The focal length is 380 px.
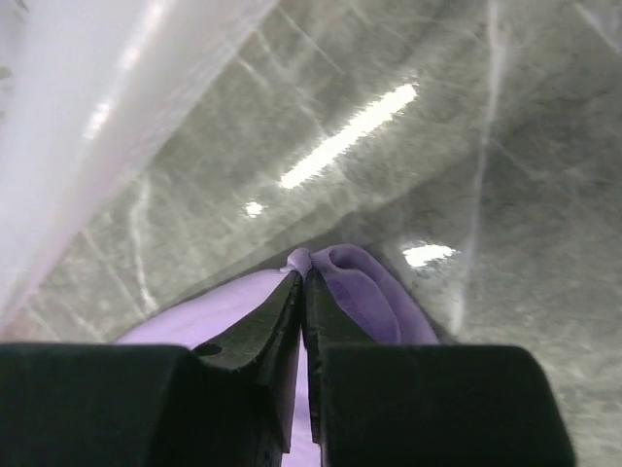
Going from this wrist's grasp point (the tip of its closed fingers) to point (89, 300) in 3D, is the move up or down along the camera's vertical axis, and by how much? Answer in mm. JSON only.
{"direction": "down", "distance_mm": 43}

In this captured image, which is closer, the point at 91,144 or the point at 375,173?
the point at 375,173

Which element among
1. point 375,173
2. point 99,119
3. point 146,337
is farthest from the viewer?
point 146,337

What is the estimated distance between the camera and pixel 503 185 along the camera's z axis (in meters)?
0.12

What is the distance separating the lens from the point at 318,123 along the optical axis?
0.14 metres

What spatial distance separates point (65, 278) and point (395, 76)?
1.160 ft

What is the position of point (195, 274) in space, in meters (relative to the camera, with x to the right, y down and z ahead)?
(-0.076, 0.026, 0.234)

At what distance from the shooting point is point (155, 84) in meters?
0.17

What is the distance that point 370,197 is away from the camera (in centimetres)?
14.8

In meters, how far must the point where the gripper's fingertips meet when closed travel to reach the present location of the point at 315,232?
0.03

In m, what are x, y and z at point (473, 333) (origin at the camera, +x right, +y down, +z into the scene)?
(0.062, 0.041, 0.153)

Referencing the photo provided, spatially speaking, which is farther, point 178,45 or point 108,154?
point 108,154

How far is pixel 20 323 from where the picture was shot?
0.50m

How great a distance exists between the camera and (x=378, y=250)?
158mm

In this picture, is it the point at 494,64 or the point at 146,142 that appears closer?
the point at 494,64

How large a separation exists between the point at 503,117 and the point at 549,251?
0.05 m

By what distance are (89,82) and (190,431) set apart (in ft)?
0.65

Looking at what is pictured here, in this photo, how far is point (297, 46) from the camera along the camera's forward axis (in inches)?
5.24

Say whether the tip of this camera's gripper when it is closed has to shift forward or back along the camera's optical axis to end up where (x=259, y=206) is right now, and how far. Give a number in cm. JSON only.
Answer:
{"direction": "forward", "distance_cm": 3.0}

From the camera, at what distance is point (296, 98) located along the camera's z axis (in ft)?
0.47

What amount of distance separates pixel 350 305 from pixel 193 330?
5.51 inches

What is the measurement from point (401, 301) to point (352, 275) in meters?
0.02

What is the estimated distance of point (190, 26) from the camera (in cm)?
14.6

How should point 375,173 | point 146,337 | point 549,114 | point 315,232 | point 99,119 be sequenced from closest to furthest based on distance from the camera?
point 549,114 → point 375,173 → point 315,232 → point 99,119 → point 146,337

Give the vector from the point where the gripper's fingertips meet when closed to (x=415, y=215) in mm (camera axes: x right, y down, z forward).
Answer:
(41, -24, -8)

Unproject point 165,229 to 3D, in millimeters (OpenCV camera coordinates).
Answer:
(-91, -2, 227)

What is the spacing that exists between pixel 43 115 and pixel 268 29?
5.81 inches
